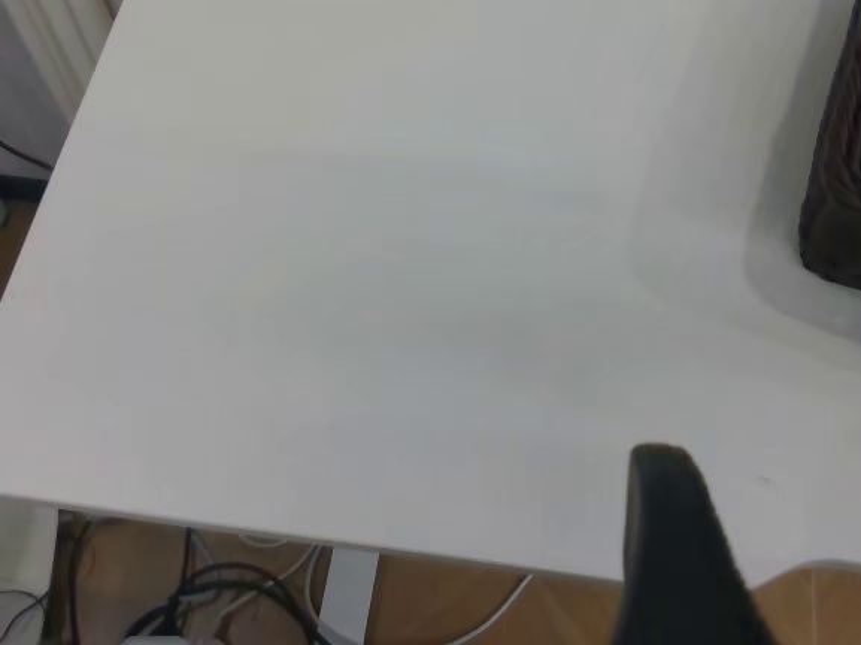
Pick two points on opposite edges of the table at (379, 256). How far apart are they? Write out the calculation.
True size ≈ 44.7 cm
Edge pixels: (21, 256), (796, 256)
Apparent size = 796 - 21 = 775 px
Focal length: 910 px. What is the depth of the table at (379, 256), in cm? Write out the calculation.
Distance = focal length * true size / apparent size = 910 * 44.7 / 775 = 52.5 cm
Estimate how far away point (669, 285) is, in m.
0.532
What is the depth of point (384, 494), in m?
0.469
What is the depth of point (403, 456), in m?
0.478
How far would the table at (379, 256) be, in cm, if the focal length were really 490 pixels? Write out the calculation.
Distance = focal length * true size / apparent size = 490 * 44.7 / 775 = 28.3 cm
